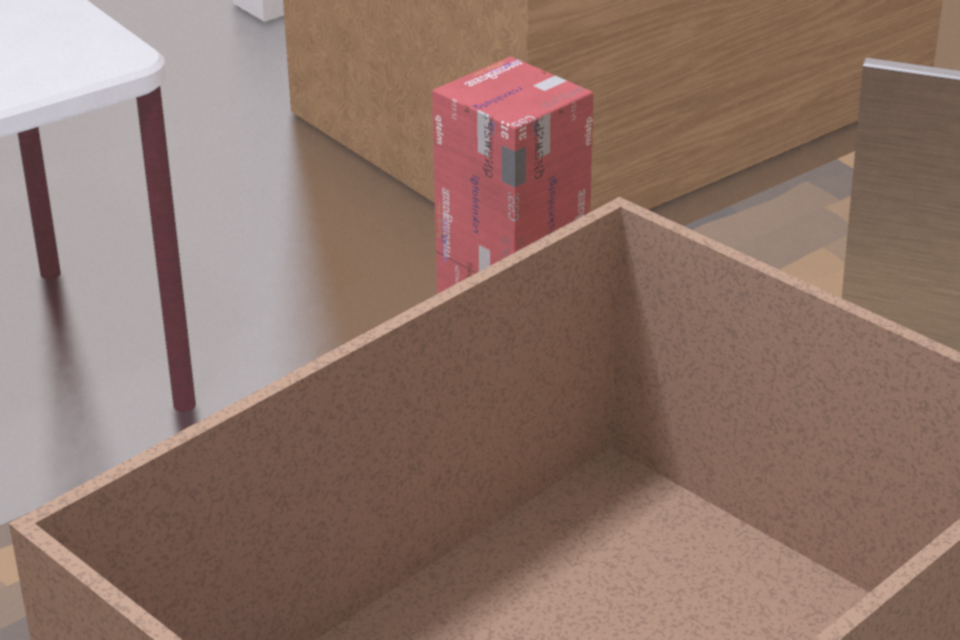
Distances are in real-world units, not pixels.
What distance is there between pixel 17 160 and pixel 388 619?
1.968 m

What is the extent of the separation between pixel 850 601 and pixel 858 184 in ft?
0.855

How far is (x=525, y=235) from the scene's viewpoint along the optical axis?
43.19 inches

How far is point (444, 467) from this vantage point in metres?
1.013

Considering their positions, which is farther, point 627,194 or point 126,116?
point 126,116

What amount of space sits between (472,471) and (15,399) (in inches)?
54.60

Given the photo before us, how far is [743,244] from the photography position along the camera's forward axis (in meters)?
1.332

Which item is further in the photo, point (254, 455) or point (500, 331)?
point (500, 331)

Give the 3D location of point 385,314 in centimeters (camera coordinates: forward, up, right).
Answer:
(245.3, 0.7, -12.4)

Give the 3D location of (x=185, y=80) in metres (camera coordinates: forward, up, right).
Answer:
(3.041, 0.390, -0.479)

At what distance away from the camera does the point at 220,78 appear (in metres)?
3.047

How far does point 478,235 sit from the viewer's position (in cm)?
111.5

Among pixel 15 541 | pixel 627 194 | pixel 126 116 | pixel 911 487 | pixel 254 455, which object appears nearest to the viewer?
pixel 15 541

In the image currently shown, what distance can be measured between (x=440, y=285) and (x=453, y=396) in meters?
0.182

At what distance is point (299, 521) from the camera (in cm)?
94.1

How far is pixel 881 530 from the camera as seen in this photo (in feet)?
3.252

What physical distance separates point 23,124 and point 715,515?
1.120m

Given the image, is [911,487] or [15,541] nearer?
[15,541]

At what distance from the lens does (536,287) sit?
3.311 feet

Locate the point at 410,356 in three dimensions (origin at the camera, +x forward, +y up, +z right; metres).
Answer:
(0.954, -0.019, -0.035)

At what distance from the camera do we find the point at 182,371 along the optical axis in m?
2.242

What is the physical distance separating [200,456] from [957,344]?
0.531 m

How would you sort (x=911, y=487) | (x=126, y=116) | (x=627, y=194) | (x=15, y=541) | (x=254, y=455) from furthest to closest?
(x=126, y=116)
(x=627, y=194)
(x=911, y=487)
(x=254, y=455)
(x=15, y=541)
